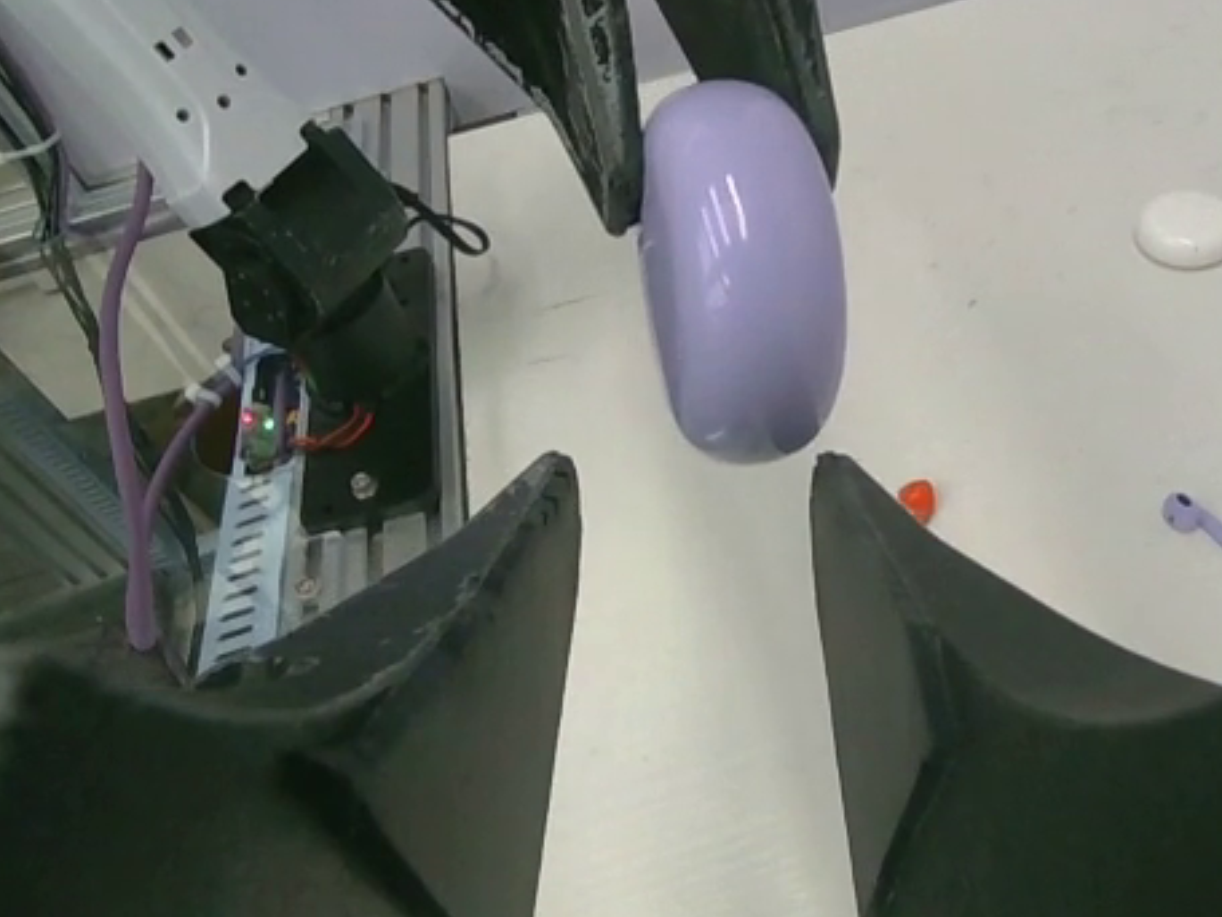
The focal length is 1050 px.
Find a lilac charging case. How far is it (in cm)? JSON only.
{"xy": [740, 250], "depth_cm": 11.4}
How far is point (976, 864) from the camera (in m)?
0.062
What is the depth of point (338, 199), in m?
0.485
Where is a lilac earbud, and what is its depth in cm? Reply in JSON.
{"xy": [1180, 510], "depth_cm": 42.5}
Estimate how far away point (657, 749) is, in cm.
40.7
